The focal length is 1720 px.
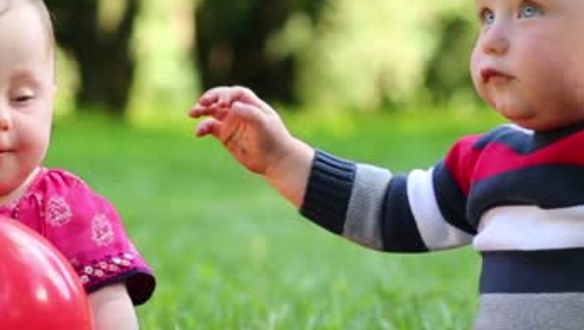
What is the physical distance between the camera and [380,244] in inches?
117

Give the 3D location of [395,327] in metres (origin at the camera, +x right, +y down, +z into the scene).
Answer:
(0.24, 0.38, 4.10)

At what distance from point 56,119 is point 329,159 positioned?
13628 millimetres

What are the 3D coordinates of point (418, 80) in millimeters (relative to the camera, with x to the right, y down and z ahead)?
(1450, -971, 19944)

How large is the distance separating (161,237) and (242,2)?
59.4ft

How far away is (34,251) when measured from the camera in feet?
8.30

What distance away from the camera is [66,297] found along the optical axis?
2.52 metres

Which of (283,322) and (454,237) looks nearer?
(454,237)

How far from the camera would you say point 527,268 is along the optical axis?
105 inches

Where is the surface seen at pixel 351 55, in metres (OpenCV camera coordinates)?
(0.67, -1.26, 19.85)

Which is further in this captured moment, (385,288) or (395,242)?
(385,288)

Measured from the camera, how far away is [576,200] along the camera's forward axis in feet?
8.67

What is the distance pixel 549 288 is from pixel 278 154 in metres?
0.56

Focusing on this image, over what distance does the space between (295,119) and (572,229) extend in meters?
15.2

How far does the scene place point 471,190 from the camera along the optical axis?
283cm

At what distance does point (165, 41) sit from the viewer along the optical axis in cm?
2254

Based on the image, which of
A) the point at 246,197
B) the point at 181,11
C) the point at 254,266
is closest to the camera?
the point at 254,266

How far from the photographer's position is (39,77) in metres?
2.82

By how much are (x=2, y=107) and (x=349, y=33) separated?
17.3 metres

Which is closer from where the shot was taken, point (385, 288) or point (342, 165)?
point (342, 165)

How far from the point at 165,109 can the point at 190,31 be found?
3.44 m

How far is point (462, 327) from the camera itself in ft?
13.6

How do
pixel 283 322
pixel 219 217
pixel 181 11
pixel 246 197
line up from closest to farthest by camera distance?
pixel 283 322 → pixel 219 217 → pixel 246 197 → pixel 181 11
